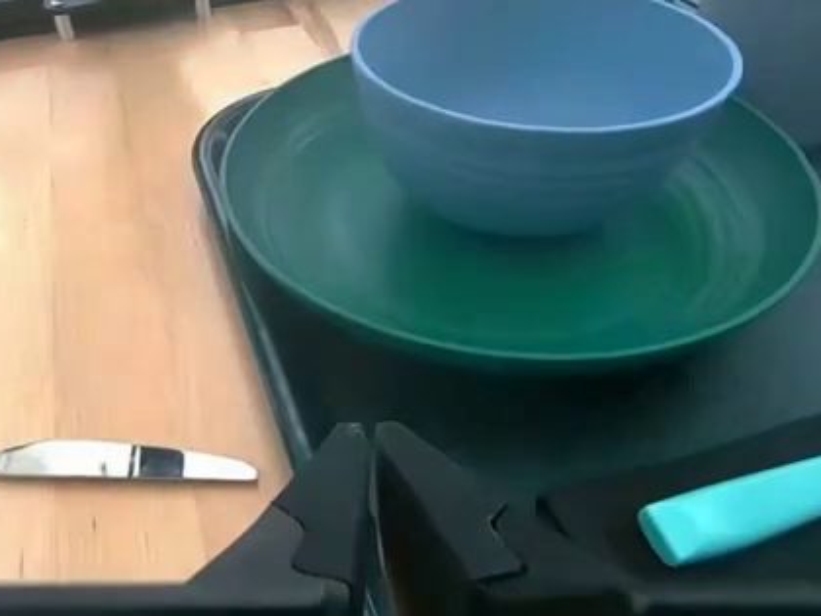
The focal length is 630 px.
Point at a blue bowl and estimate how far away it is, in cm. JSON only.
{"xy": [540, 100], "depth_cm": 31.3}
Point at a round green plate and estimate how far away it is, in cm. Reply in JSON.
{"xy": [591, 302], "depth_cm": 25.8}
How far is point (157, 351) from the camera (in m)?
0.26
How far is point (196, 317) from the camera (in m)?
0.27
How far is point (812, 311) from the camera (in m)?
0.26
